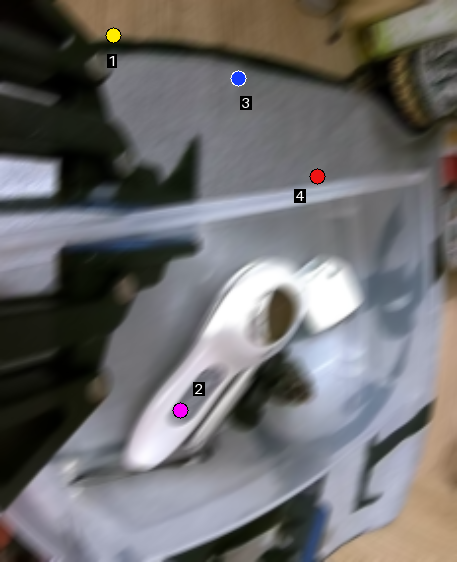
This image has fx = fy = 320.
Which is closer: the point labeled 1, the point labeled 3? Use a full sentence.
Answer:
When the point labeled 1 and the point labeled 3 are compared by distance to the camera, the closer is the point labeled 1.
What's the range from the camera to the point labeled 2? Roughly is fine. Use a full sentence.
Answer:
The estimated depth of the point labeled 2 from the camera is 165 millimeters.
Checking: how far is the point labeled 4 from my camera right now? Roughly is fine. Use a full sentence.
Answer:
From the lens, the point labeled 4 is about 210 millimeters away.
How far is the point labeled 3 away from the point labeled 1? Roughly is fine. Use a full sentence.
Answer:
The point labeled 3 and the point labeled 1 sit about 85 millimeters from each other.
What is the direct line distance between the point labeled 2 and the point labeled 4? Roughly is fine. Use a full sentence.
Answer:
In the real scene, the point labeled 2 and the point labeled 4 are separated by 177 millimeters, point to point.
